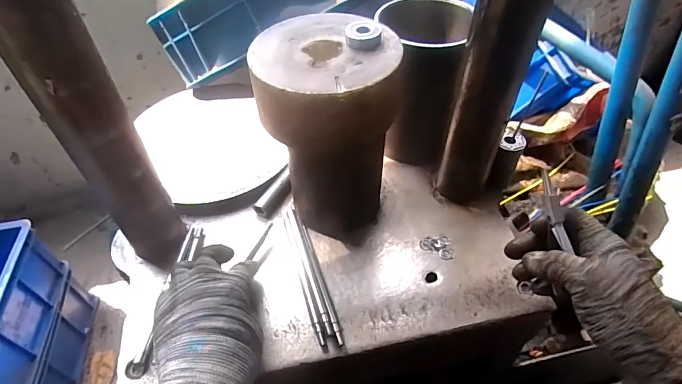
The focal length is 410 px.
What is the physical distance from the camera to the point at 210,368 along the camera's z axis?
1.066 feet

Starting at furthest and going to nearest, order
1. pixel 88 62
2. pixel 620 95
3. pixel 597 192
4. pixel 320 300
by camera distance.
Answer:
1. pixel 597 192
2. pixel 620 95
3. pixel 320 300
4. pixel 88 62

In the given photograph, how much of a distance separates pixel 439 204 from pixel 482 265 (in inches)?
3.81

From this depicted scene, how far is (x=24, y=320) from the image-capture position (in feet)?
2.261

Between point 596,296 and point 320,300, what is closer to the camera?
point 596,296

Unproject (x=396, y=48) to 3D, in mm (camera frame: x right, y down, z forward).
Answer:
(53, -136, 385)

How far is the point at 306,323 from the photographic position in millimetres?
436

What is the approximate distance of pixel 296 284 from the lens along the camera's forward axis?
1.555 ft

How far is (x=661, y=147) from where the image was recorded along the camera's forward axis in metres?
0.448

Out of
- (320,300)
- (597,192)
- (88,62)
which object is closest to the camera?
(88,62)

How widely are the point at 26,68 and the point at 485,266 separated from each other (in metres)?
0.476

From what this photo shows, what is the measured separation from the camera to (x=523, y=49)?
1.275ft

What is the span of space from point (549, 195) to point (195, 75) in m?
0.540

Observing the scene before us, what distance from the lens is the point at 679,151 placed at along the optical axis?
125.0 centimetres

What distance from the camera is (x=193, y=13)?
1.993 feet

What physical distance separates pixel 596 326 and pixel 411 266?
0.635 feet

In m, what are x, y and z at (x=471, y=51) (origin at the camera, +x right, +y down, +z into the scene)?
(0.131, -0.141, 0.411)

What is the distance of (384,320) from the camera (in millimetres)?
437

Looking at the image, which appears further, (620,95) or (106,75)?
(620,95)

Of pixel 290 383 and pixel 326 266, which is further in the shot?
pixel 290 383

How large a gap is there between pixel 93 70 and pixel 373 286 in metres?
0.345

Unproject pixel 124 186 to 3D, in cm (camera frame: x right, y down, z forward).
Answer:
(-22.4, -0.6, 41.3)

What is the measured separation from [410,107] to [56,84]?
0.389 m
